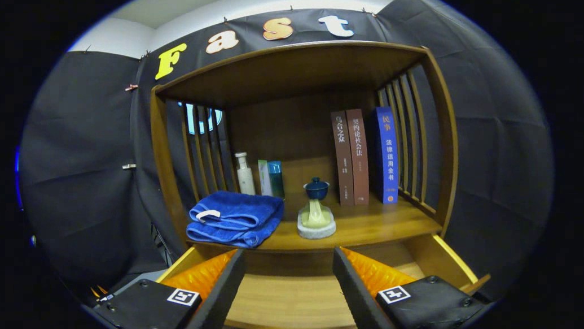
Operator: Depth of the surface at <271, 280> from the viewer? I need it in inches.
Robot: It's 12.5 inches away.
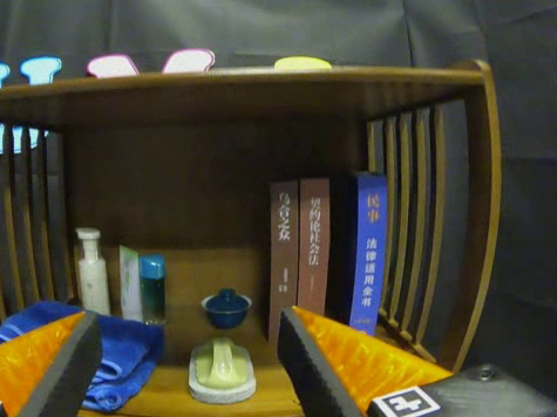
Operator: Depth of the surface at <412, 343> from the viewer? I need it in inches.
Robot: It's 18.5 inches away.
